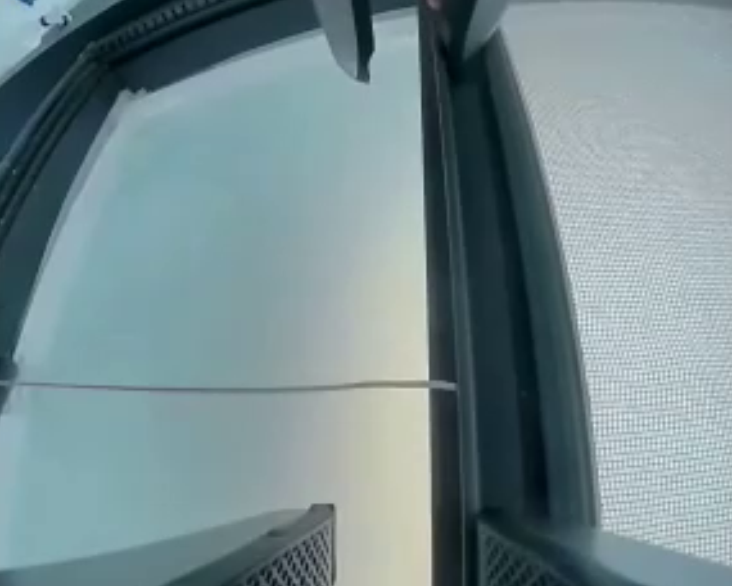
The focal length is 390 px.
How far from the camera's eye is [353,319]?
21.9cm

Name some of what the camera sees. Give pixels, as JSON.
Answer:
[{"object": "bar", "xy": [448, 307]}]

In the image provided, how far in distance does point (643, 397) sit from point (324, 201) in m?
0.228

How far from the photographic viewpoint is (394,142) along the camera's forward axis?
0.278 metres

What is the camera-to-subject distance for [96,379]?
0.848 ft

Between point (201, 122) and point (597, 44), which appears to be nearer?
point (597, 44)

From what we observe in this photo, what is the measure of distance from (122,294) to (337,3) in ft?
0.865

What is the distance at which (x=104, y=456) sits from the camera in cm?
22.6

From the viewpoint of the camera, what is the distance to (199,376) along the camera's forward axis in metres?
0.232

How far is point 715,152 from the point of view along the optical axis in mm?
201

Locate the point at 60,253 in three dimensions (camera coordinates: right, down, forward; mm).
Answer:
(-316, -45, 351)

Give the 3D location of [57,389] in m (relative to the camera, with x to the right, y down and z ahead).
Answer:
(-0.251, 0.073, 0.267)

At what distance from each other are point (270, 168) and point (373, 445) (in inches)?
8.98

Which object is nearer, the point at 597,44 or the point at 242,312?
the point at 242,312

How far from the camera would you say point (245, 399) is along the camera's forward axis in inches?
8.48

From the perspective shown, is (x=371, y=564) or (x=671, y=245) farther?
(x=671, y=245)

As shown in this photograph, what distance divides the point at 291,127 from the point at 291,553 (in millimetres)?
321

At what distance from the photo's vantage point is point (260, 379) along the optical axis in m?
0.219
